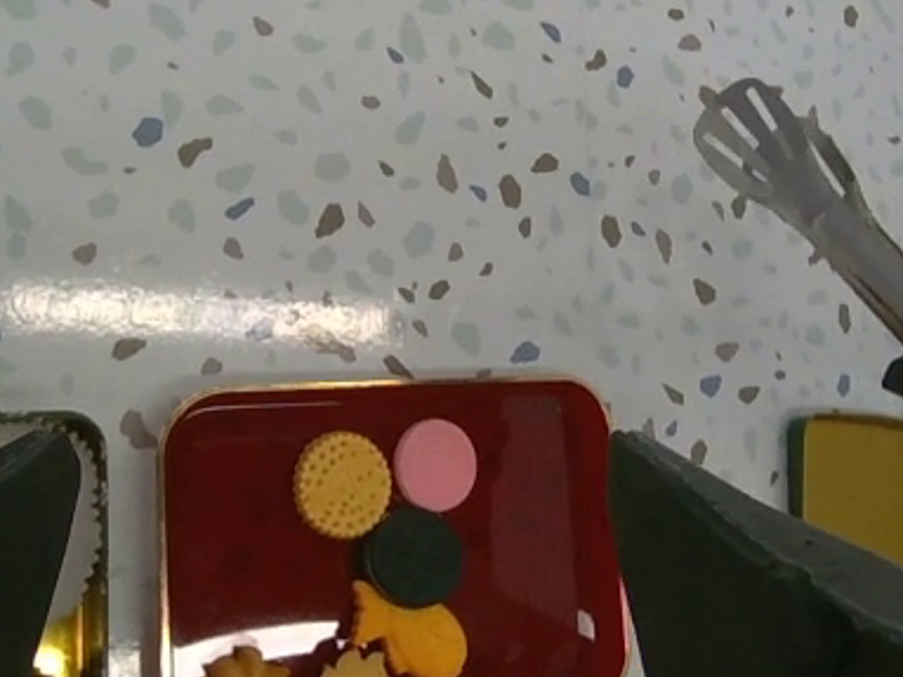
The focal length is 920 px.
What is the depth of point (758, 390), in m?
0.568
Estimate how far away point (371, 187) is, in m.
0.466
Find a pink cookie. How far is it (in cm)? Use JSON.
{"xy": [432, 456], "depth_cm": 44.8}
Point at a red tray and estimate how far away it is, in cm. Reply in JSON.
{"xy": [255, 579], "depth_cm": 40.5}
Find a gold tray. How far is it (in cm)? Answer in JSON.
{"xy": [882, 484], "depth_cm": 60.4}
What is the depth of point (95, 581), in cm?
34.2
